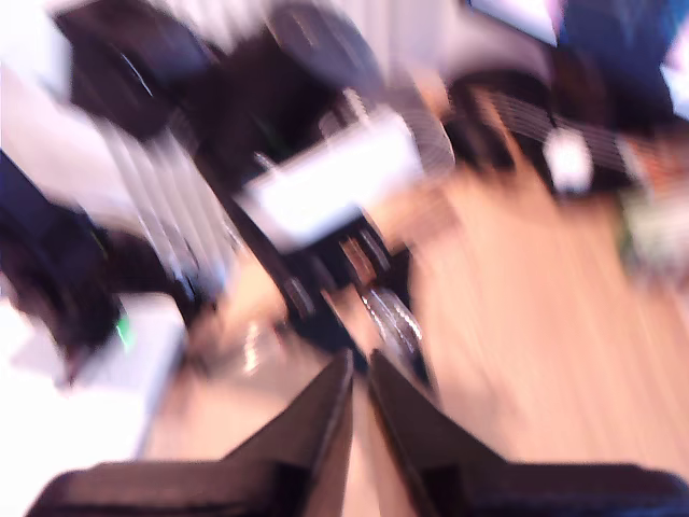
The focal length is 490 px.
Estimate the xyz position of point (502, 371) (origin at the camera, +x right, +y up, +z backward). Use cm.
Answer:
(13.6, -10.1, -44.1)

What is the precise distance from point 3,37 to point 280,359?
32.5 centimetres

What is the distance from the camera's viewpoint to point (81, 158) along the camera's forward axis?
698 millimetres

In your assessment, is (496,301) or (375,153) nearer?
(375,153)

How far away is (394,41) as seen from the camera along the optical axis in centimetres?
87.7

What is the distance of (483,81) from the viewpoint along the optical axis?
0.772m

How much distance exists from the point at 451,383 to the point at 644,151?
40.2 centimetres

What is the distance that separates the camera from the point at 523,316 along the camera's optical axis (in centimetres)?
48.2

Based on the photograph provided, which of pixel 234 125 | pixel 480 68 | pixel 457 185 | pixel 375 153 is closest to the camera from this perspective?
pixel 375 153

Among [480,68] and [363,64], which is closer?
[363,64]

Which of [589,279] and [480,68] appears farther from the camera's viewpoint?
[480,68]

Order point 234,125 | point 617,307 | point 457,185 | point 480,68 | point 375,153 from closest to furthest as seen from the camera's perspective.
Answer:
1. point 375,153
2. point 234,125
3. point 617,307
4. point 457,185
5. point 480,68

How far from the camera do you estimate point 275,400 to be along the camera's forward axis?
0.439 metres

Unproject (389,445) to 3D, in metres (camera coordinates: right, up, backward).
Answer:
(0.007, -0.036, -0.093)

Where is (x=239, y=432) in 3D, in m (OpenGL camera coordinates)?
(-0.095, -0.149, -0.421)

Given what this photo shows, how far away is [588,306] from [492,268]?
9.9cm

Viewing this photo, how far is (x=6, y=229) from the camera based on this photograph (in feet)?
1.260

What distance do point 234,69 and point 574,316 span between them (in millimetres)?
396

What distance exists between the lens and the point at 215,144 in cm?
24.9

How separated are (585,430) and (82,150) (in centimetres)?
70.4

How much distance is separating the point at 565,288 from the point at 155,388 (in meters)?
0.414

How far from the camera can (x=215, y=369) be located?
0.468 metres

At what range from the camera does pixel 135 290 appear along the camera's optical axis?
1.615 ft
